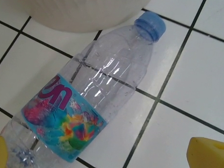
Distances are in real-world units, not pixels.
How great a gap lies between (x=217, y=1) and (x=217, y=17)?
0.024 metres

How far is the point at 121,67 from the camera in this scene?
187 millimetres

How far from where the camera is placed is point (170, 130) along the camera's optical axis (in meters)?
0.217

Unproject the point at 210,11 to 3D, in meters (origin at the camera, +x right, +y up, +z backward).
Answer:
(0.122, 0.091, -0.248)

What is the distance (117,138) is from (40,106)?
9.7 centimetres

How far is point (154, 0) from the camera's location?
0.831 ft

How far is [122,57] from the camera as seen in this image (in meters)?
0.191

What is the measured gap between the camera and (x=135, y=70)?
0.199 meters

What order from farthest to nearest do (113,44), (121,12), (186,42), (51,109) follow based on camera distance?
1. (186,42)
2. (121,12)
3. (113,44)
4. (51,109)

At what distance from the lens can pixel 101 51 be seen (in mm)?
186

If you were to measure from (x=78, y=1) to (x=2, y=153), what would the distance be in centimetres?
14.2

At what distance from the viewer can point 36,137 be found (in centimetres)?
15.0

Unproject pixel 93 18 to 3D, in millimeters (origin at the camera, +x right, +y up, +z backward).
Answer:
(-21, 72, -211)

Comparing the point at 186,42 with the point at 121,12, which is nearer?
the point at 121,12

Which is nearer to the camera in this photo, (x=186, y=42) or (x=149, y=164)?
(x=149, y=164)

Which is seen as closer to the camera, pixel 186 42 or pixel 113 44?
pixel 113 44

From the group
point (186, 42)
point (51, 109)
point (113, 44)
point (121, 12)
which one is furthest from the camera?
point (186, 42)

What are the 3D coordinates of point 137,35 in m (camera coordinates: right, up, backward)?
(0.026, 0.051, -0.204)

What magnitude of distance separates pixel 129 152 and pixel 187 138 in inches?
2.51

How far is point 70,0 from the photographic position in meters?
0.173

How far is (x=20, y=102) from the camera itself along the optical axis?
229 mm

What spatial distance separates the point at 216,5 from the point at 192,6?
0.094ft

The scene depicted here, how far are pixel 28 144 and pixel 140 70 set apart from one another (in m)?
0.128
